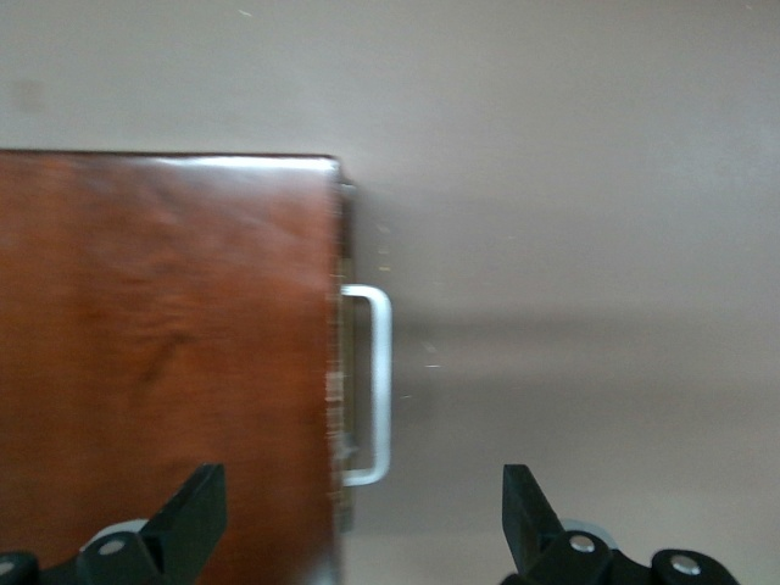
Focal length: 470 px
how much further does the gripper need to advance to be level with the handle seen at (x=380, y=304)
25.5 centimetres

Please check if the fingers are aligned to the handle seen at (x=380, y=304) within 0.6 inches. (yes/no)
No

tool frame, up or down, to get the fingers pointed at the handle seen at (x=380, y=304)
Up

